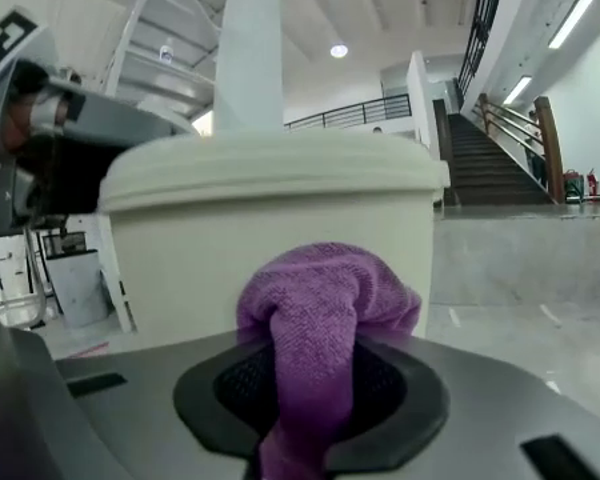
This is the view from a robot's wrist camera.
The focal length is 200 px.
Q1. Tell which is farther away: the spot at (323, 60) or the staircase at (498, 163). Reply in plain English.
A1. Of the spot at (323, 60) and the staircase at (498, 163), the more remote from the camera is the spot at (323, 60).

